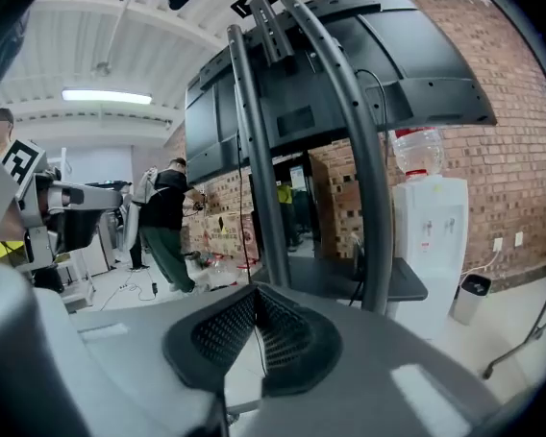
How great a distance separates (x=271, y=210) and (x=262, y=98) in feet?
1.12

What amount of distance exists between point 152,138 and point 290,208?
2.99 meters

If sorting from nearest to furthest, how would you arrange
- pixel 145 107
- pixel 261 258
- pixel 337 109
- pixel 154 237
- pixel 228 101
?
pixel 337 109 < pixel 228 101 < pixel 261 258 < pixel 154 237 < pixel 145 107

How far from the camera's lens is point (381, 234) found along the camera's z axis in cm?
20.5

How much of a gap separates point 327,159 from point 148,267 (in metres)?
3.05

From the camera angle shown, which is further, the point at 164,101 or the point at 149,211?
the point at 164,101

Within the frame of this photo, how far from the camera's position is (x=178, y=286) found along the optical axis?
1150 millimetres

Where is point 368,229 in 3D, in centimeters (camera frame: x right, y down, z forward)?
(15.7, 1.8, 21.7)

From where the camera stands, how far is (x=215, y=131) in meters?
0.48

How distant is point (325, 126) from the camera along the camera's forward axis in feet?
0.96

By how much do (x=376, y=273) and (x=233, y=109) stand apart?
61.1 centimetres

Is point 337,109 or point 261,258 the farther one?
point 261,258

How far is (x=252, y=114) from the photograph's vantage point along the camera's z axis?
27.2cm

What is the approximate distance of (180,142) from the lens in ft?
6.29

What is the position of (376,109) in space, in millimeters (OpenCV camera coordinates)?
(241, -246, 247)

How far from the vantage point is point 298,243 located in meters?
0.73

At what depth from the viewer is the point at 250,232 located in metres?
0.85

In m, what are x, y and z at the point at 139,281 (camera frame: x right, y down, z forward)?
(-1.859, 0.919, 1.479)

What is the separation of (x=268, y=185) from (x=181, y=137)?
8.180ft

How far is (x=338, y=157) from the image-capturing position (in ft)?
2.85

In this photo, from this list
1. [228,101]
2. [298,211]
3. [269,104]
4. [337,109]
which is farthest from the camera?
[298,211]

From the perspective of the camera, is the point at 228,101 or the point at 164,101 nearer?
the point at 228,101

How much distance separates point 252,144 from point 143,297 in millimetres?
1940
